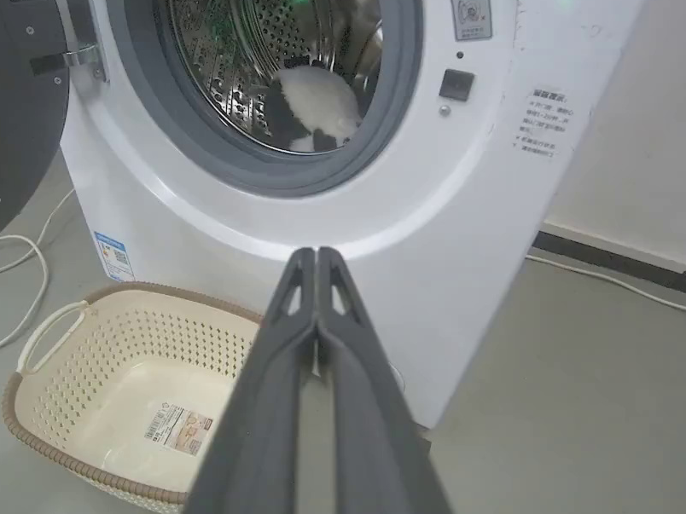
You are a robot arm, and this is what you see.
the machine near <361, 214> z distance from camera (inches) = 17.3
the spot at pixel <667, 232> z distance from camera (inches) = 32.9
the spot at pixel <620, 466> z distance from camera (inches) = 24.5
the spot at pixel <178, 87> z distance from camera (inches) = 19.5
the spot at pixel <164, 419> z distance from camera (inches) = 22.9
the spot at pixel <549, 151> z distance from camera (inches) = 12.4
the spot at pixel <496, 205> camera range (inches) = 14.1
